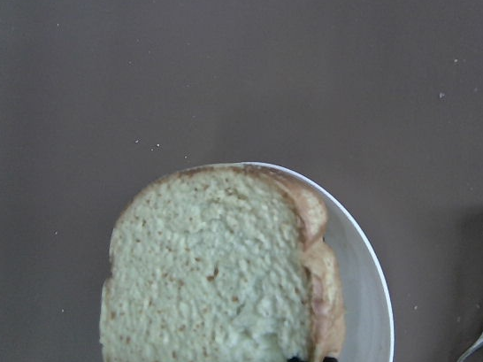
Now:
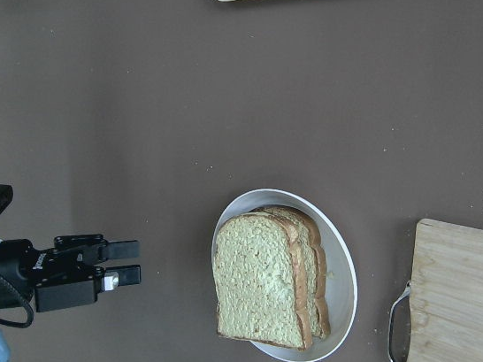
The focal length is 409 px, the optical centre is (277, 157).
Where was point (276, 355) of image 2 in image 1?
out of view
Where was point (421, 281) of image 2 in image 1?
out of view
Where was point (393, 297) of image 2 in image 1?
[455, 348]
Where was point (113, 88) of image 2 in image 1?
[35, 49]
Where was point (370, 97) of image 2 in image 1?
[418, 16]
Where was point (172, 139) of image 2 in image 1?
[105, 110]
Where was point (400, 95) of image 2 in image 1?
[470, 5]
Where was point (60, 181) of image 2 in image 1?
out of view
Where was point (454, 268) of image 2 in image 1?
out of view
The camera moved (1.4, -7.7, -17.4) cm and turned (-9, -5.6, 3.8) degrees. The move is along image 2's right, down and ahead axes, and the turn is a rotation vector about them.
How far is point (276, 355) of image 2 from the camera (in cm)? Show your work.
In image 1: out of view, so can't triangulate
Depth by eye: about 47.9 cm
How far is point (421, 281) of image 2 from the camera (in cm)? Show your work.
In image 1: out of view, so can't triangulate
Depth by eye: about 37.8 cm
